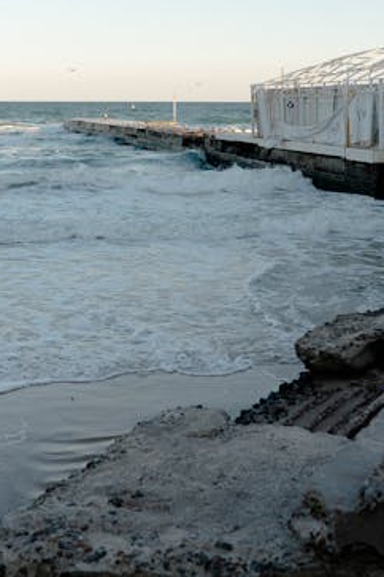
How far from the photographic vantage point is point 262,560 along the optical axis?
122 inches

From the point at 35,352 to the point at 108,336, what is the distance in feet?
2.78

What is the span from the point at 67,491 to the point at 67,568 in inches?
26.4

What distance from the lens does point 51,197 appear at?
22794 mm

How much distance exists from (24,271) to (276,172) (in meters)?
16.0

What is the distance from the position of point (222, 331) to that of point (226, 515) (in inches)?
197

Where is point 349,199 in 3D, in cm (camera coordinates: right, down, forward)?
(455, -256, 2145)

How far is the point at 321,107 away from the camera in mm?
26068

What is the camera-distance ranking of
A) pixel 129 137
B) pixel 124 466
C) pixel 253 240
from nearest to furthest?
pixel 124 466
pixel 253 240
pixel 129 137

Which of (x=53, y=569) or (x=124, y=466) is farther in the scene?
(x=124, y=466)

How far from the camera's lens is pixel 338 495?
3.05 meters

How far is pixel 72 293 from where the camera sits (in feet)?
34.5

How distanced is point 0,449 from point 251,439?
2.14 m

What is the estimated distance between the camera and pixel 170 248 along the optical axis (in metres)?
14.0

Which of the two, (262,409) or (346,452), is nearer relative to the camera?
(346,452)

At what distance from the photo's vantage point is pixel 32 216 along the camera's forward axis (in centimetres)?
1841

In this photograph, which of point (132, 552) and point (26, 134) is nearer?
point (132, 552)

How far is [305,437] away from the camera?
170 inches

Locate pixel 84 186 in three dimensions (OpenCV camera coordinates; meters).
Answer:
(-3.72, -3.55, 26.24)

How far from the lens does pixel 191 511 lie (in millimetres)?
3577

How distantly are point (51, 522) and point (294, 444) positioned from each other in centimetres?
137

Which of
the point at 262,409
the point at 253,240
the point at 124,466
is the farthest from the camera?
the point at 253,240

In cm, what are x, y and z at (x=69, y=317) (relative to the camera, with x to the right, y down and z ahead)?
(-146, 32, 923)
